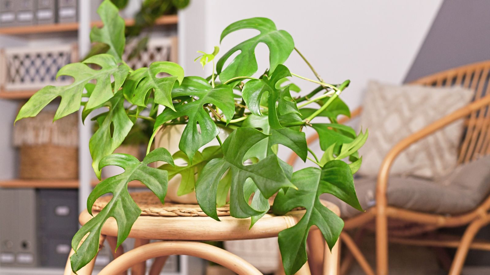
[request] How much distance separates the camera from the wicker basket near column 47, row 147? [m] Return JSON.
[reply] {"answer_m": 2.2}
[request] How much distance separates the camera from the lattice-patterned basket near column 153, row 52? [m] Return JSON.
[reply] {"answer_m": 2.2}
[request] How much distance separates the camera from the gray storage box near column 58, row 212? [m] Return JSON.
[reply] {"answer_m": 2.2}
